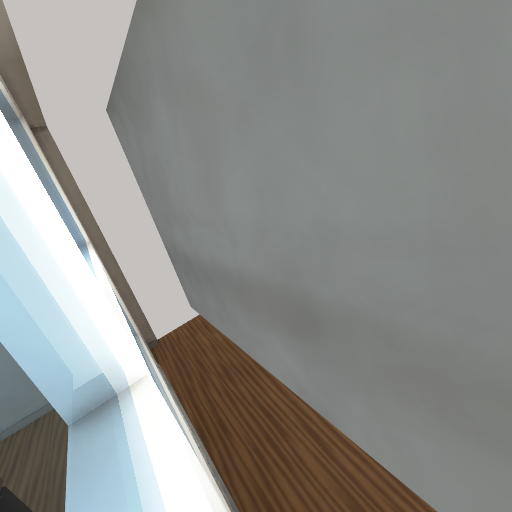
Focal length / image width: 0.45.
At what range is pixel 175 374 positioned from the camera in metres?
2.723

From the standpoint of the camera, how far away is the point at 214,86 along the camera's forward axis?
2.001 ft

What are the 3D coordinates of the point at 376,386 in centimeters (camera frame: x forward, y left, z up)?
(60.9, -30.0, -32.5)

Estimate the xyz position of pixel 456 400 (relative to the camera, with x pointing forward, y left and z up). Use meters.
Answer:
(0.450, -0.369, -0.266)

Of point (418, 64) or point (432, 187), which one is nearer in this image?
point (418, 64)

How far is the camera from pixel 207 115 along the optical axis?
2.249ft

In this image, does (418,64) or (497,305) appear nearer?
(418,64)

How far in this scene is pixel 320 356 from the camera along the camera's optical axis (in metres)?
0.755

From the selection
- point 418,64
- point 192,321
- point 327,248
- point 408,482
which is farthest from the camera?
point 192,321

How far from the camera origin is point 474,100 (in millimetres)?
274

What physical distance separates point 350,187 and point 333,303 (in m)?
0.293

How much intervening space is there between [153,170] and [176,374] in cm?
230.8

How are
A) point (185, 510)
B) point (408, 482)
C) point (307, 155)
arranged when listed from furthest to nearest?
point (408, 482) → point (307, 155) → point (185, 510)

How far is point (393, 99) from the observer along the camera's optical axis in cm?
33.2

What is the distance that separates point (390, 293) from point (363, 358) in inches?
8.99

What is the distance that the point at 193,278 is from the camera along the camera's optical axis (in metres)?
1.550

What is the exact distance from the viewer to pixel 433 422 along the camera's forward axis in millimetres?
515

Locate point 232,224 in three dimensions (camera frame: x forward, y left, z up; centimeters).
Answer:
(84.1, 8.1, 10.8)

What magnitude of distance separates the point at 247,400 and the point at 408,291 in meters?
2.164

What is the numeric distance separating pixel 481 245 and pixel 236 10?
0.583m

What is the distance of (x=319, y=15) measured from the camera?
359mm

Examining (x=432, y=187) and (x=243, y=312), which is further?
(x=243, y=312)

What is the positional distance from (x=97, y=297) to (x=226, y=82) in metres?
0.563
